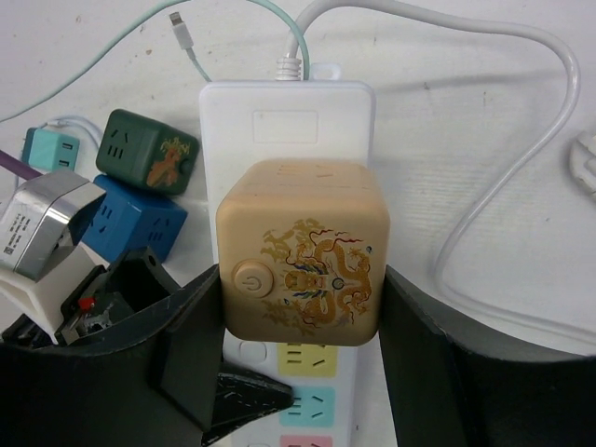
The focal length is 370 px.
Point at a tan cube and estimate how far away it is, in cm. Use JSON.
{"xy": [303, 223], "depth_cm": 11.4}
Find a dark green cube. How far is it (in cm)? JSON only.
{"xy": [147, 154], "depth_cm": 29.1}
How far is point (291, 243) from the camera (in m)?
0.116
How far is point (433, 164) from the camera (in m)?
0.276
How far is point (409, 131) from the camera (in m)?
0.283
